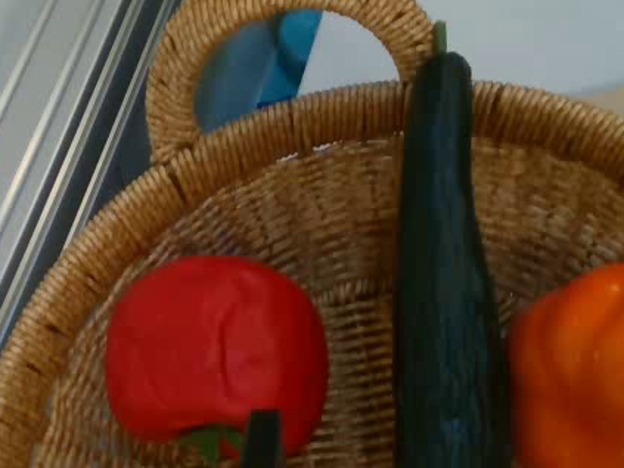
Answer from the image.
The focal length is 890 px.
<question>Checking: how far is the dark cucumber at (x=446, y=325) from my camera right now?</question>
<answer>26.3 centimeters from the camera.</answer>
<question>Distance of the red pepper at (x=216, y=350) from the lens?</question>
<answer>28.0 centimeters from the camera.</answer>
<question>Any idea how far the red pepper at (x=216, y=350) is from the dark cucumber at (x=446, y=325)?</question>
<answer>Looks like 7.3 centimeters.</answer>
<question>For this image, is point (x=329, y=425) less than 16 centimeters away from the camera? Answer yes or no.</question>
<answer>no</answer>
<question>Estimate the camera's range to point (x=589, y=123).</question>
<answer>I'd say 29.1 centimeters.</answer>
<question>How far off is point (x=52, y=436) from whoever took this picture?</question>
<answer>Point (x=52, y=436) sits about 30.2 centimeters away.</answer>
